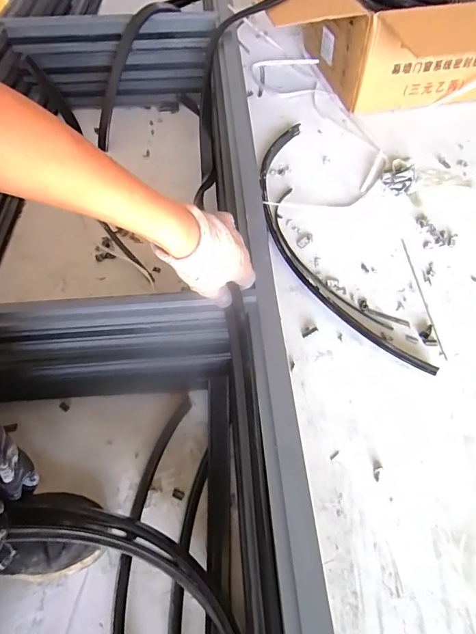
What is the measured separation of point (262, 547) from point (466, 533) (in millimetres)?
326

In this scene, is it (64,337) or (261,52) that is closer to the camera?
(64,337)

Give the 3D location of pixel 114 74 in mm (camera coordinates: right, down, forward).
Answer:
(-347, -684, 1141)

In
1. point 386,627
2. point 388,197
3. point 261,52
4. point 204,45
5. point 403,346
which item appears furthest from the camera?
point 261,52

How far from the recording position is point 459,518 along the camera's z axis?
56.0 centimetres

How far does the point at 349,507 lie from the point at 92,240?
2.343ft

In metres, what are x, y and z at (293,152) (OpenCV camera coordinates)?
(0.147, -0.440, 1.080)

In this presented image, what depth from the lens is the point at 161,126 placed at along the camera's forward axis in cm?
118.2

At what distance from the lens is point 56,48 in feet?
3.571

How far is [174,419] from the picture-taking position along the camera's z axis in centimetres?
64.0

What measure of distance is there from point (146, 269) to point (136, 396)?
284 millimetres

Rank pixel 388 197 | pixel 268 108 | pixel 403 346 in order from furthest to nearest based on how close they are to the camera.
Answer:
pixel 268 108 > pixel 388 197 > pixel 403 346

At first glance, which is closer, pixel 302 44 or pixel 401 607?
pixel 401 607

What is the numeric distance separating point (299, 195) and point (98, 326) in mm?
660

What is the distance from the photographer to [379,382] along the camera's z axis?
683 millimetres

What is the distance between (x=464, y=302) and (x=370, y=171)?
430 millimetres

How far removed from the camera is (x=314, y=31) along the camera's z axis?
149.5cm

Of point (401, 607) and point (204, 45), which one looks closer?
point (401, 607)

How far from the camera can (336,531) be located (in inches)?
22.12

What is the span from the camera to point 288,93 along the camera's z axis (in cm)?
128.1

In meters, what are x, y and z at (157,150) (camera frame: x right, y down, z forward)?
(-0.211, -0.437, 1.064)

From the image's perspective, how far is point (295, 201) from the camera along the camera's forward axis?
970 millimetres

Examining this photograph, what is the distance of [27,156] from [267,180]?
80.3 centimetres
